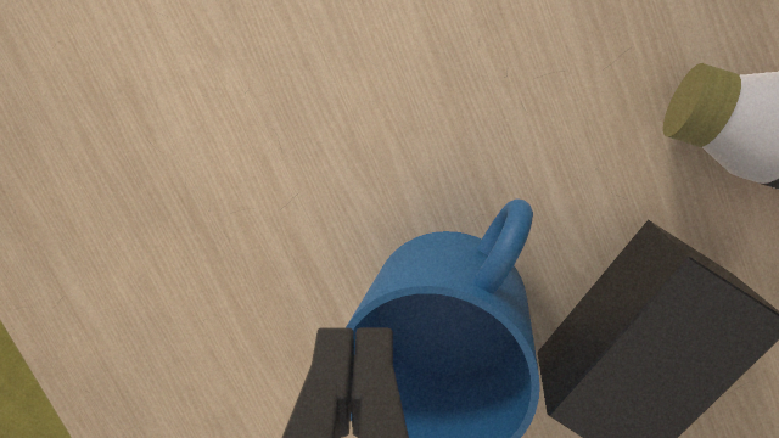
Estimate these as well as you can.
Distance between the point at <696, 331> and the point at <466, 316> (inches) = 4.0 inches
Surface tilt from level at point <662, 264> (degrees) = 90°
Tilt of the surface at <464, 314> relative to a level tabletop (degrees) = 0°
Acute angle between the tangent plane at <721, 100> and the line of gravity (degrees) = 78°
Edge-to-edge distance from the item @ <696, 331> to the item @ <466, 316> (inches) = 0.4 inches
